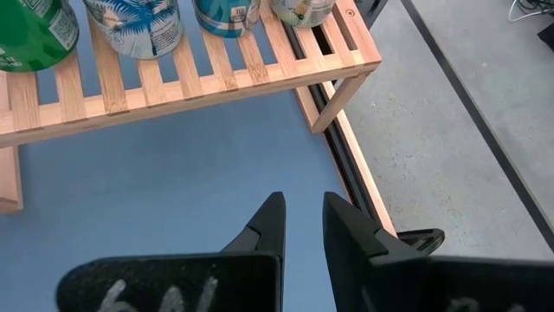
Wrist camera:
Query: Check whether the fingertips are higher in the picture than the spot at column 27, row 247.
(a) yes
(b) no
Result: (a)
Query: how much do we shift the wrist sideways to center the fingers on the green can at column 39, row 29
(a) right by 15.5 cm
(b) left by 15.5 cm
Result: (b)
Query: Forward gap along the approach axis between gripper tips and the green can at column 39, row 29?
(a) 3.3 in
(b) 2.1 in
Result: (a)
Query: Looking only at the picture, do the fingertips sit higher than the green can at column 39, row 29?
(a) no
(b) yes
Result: (a)
